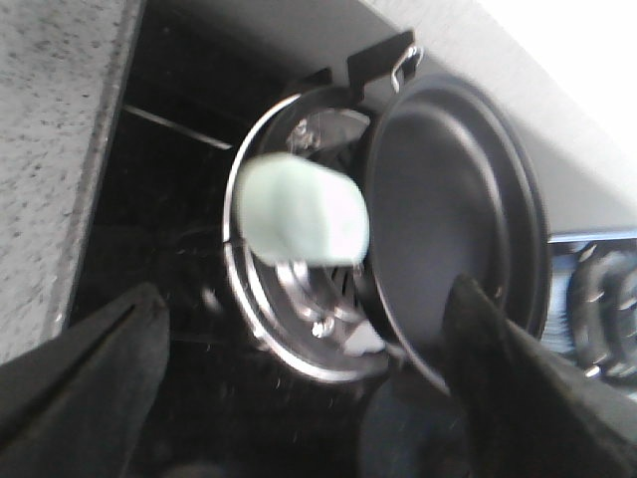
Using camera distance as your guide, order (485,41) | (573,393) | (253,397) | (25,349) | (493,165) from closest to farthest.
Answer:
(573,393) < (25,349) < (253,397) < (493,165) < (485,41)

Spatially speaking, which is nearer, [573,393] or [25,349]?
[573,393]

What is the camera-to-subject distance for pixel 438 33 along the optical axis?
1.379 ft

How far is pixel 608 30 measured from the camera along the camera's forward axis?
50.4 centimetres

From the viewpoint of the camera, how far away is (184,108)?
24.7 cm

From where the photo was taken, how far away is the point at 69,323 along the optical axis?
0.663 feet

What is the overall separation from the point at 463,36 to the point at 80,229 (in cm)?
37.5

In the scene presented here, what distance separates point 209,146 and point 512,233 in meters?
0.191

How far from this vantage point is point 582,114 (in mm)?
633

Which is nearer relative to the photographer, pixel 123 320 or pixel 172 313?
pixel 123 320

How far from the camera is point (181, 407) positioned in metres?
0.227

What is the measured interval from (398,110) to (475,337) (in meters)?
0.171

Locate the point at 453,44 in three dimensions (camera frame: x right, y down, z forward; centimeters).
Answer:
(11.9, -15.3, 43.5)

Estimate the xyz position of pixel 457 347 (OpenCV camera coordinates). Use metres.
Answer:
(0.029, 0.028, 0.104)

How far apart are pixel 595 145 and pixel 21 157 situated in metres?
0.667

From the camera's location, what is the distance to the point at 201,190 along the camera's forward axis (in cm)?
24.7

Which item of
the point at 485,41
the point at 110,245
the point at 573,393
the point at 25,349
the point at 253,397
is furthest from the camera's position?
the point at 485,41

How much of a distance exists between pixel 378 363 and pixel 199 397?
0.373 feet

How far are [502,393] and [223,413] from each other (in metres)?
0.184

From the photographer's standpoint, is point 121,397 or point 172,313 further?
point 172,313

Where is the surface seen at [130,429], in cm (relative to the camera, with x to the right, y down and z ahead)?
(-3.6, 4.0, 9.3)

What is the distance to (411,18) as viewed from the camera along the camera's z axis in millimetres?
394

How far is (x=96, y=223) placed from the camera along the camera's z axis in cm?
21.3
